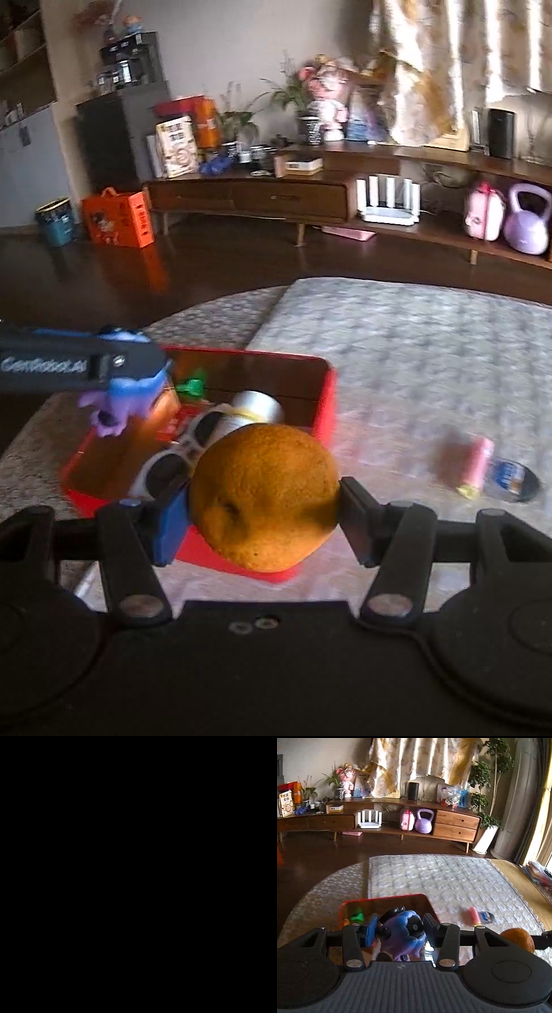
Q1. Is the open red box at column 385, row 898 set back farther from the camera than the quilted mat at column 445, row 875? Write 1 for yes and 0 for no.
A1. 0

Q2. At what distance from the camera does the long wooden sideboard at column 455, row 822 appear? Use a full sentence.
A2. The distance from the camera to the long wooden sideboard at column 455, row 822 is 159 cm.

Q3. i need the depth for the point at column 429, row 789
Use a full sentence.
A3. The scene depth at the point at column 429, row 789 is 169 cm.

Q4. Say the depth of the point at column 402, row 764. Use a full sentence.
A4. The z-distance from the camera to the point at column 402, row 764 is 139 cm.

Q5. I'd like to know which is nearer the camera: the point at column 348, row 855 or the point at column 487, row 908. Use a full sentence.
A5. Comparing the point at column 348, row 855 with the point at column 487, row 908, the nearer to the camera is the point at column 487, row 908.

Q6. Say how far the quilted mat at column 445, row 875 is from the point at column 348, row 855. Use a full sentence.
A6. The quilted mat at column 445, row 875 and the point at column 348, row 855 are 121 cm apart.

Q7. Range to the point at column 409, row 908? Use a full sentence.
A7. The z-distance from the camera to the point at column 409, row 908 is 36 cm.

